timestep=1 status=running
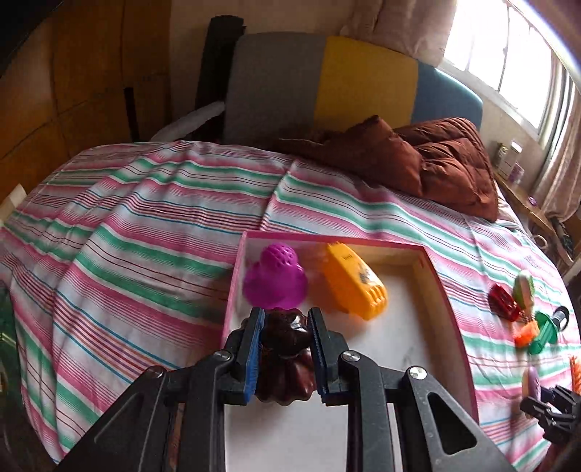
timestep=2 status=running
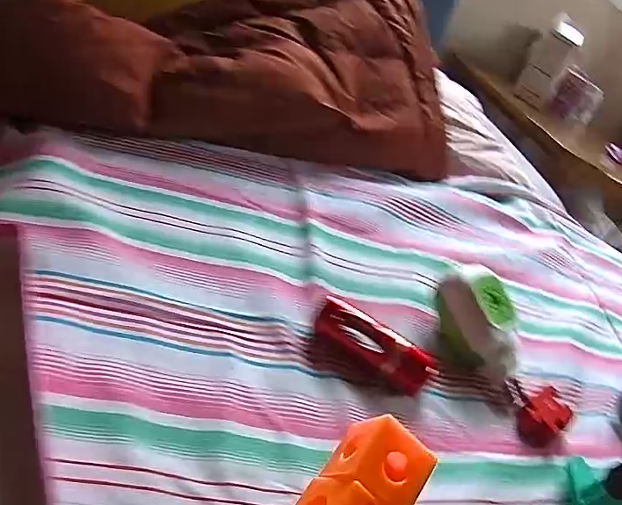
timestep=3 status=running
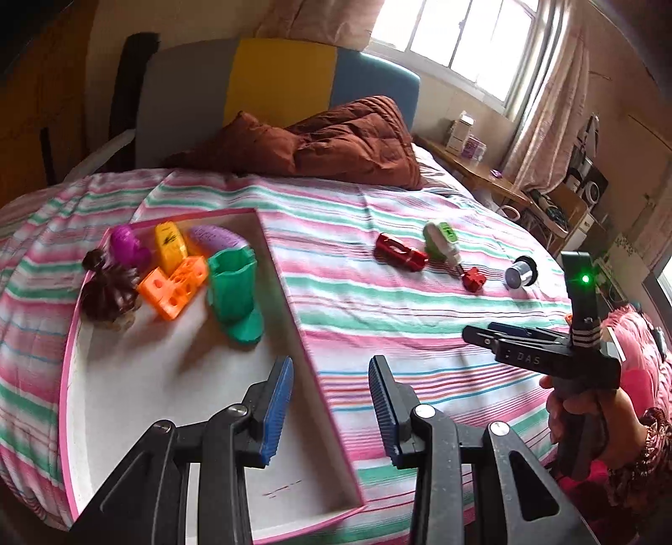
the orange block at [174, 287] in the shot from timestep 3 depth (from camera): 181mm
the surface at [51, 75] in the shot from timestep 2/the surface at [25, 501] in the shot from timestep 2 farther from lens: The surface at [51, 75] in the shot from timestep 2
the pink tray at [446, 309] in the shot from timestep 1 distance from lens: 159mm
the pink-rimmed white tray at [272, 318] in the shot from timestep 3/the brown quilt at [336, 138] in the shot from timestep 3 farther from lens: The brown quilt
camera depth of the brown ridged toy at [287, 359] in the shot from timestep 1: 111mm
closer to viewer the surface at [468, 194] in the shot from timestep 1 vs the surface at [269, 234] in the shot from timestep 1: The surface at [269, 234] in the shot from timestep 1
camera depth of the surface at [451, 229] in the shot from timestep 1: 300mm
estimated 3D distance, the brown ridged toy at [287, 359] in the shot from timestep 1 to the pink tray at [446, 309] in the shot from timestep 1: 153mm
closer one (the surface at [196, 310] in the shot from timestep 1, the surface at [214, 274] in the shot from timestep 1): The surface at [196, 310] in the shot from timestep 1
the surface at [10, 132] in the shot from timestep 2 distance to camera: 349mm
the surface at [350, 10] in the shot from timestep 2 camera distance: 566mm
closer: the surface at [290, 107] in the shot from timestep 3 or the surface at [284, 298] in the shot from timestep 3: The surface at [284, 298] in the shot from timestep 3
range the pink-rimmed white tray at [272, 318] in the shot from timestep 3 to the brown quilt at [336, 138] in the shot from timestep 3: 404mm
